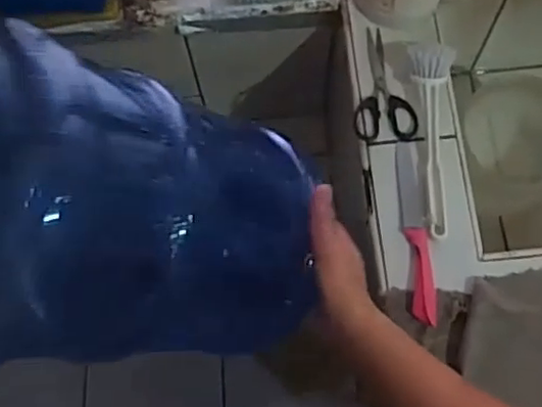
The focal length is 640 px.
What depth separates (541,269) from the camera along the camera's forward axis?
2.173 feet

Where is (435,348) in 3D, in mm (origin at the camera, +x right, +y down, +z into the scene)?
(163, 143, 634)

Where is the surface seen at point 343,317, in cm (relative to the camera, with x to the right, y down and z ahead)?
(6.5, 10.2, 57.4)

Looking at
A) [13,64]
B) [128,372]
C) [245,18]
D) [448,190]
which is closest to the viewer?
[13,64]

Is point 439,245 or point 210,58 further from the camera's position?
point 210,58

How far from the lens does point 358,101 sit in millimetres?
725

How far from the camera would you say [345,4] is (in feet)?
2.510

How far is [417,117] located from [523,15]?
0.275 m

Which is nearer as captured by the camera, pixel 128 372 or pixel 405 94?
pixel 405 94

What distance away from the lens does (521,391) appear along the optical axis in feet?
2.010

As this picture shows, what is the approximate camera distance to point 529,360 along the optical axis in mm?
626

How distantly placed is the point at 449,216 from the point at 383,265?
87 mm

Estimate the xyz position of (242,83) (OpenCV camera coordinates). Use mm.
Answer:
(-43, -182, 971)

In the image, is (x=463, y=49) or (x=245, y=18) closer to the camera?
(x=245, y=18)

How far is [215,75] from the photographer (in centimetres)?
95.9

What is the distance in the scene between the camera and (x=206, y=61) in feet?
3.105

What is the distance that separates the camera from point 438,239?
665 mm

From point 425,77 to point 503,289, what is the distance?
0.790 ft

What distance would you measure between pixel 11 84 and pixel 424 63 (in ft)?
1.446

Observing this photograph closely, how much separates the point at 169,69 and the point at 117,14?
17.9 cm

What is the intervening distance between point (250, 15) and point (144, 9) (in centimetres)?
12.6

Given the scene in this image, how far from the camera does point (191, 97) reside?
3.193 feet

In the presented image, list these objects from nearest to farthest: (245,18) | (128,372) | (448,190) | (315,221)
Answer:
(315,221), (448,190), (245,18), (128,372)
